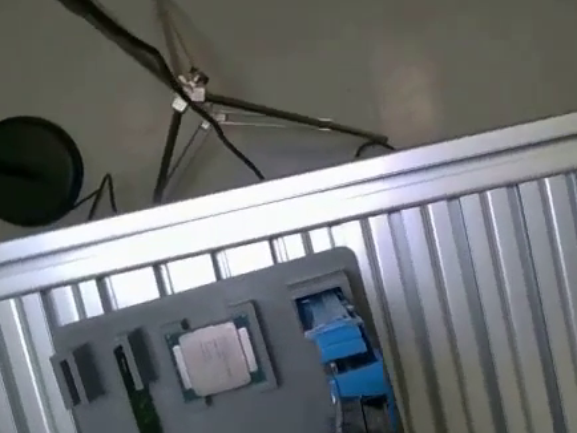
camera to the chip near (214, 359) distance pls The range from the camera to the chip near (214, 359) is 32.8 centimetres.
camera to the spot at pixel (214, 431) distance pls The range from the camera to the spot at pixel (214, 431) is 33.8 centimetres.
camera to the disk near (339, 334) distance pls The range from the camera to the disk near (339, 334) is 20.3 centimetres.
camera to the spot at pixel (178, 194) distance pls The range from the camera to the spot at pixel (178, 194) is 114.7 centimetres.
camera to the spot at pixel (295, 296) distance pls The range from the camera to the spot at pixel (295, 296) is 33.1 centimetres.
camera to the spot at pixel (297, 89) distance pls The range from the camera to the spot at pixel (297, 89) is 116.0 centimetres.
